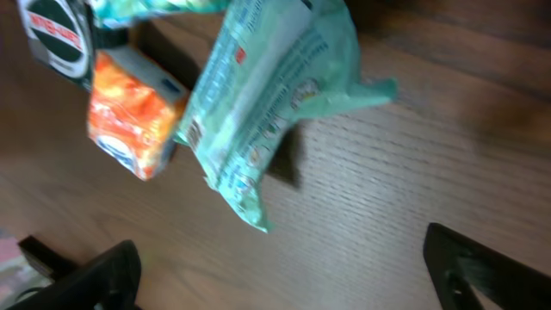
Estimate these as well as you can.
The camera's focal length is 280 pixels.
Seen from the camera, does reaching the teal packet located at <280, 77> from its left put the hand between the orange packet located at <139, 100> and the teal packet located at <280, 77>?
=> yes
To focus on the teal packet located at <280, 77> instead of the orange packet located at <139, 100>, should a photographer set the lens nearer or farther?
=> nearer
Of the teal packet located at <280, 77> and the orange packet located at <139, 100>, is the orange packet located at <139, 100> the one that isn't nearer the camera?
=> yes
If the orange packet located at <139, 100> drifted to the right in the image and the teal packet located at <280, 77> didn't move, would the two get closer horizontally?
=> yes
